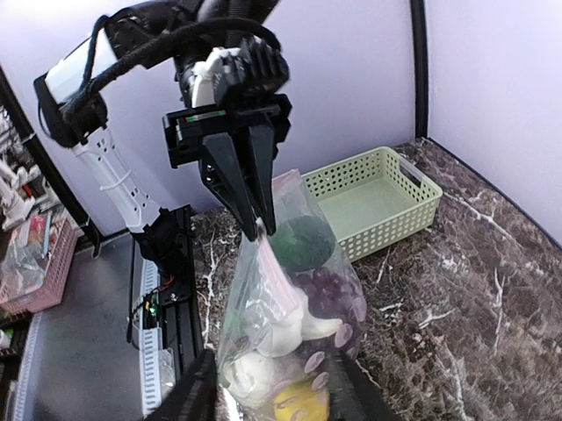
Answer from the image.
What's the range from the camera to the surface at (199, 395) in mm? -> About 73mm.
What's the camera's distance to the surface at (163, 342) in mm? -> About 487mm.
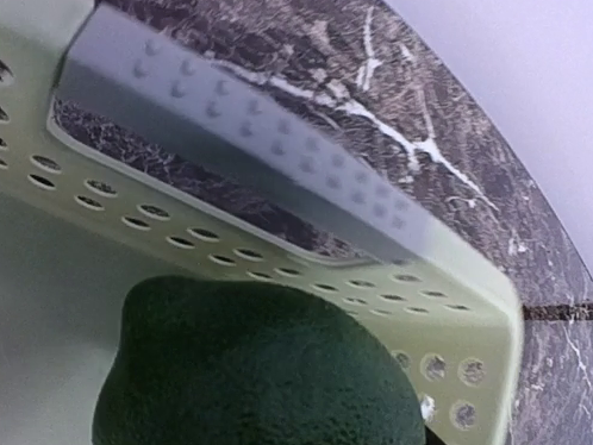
What's the range from the camera to the surface at (33, 160) in mm? -> About 81mm.
What's the camera's distance to the surface at (555, 202) in mm? -> About 449mm.
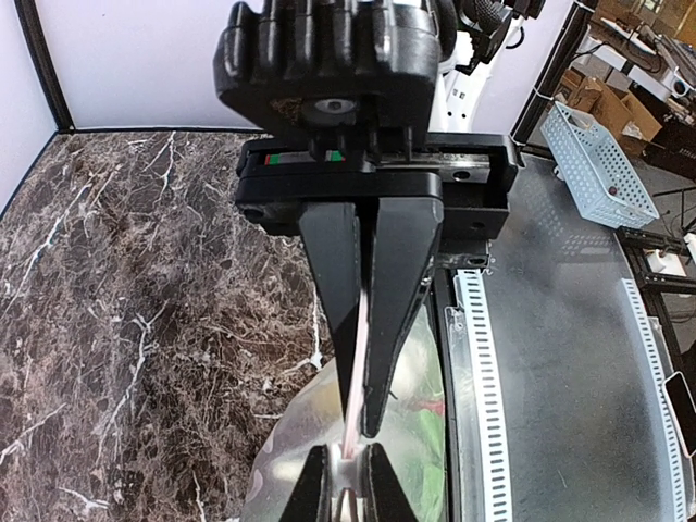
What's the range from the camera to the surface at (494, 47) in mm? -> About 192mm.
What's the camera's distance to the surface at (30, 116) in mm? -> About 545mm.
